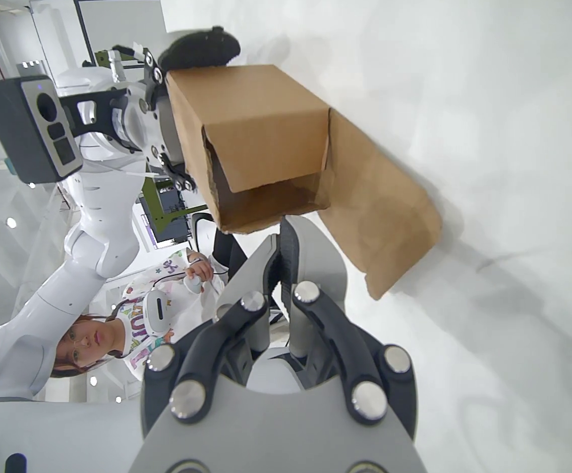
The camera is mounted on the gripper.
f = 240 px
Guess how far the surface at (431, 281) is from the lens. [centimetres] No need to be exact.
Roughly 12 cm.
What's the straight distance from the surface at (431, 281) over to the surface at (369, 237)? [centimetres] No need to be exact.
Roughly 4 cm.
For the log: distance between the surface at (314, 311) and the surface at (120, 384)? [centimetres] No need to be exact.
Roughly 609 cm.
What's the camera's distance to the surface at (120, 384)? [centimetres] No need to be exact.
Roughly 447 cm.
